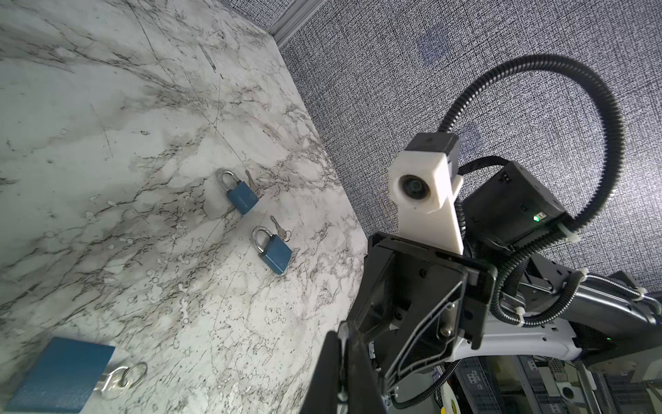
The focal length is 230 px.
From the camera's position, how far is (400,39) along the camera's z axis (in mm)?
594

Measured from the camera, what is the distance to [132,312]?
0.198 meters

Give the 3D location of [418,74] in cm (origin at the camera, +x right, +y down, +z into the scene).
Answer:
(20.1, -33.4, 59.8)

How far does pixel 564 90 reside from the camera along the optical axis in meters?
0.511

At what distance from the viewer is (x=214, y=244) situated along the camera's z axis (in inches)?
11.09

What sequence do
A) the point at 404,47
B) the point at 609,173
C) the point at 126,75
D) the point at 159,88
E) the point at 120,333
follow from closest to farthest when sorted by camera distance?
the point at 609,173 < the point at 120,333 < the point at 126,75 < the point at 159,88 < the point at 404,47

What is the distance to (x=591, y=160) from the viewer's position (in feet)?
1.723

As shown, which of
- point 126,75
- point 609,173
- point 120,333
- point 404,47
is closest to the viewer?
point 609,173

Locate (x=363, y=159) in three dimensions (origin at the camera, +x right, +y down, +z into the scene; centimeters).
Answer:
(6.9, -15.0, 70.2)

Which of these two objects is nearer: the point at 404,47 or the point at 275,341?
the point at 275,341

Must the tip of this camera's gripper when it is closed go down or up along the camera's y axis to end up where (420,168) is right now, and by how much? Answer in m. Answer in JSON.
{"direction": "up", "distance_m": 0.075}

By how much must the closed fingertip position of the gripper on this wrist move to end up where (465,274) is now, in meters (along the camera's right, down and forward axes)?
(0.085, -0.012, 0.064)

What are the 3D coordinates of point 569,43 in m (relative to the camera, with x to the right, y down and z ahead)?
(0.484, -0.335, 0.490)

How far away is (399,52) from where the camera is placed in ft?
1.975

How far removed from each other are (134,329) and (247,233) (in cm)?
15.4

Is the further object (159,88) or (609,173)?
(159,88)

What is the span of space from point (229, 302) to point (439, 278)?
236mm

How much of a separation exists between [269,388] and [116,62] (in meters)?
0.392

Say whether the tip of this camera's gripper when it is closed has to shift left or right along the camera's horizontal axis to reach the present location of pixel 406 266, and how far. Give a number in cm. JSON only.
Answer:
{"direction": "right", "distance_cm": 5.2}

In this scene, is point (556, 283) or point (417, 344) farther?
point (556, 283)

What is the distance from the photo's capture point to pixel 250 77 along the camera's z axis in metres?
0.476

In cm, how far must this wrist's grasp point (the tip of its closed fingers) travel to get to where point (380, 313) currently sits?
9.9

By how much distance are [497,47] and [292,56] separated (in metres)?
0.540

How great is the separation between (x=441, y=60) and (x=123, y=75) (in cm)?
62.2

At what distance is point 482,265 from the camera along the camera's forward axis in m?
0.165

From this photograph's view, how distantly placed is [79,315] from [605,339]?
596mm

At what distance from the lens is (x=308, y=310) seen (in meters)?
0.376
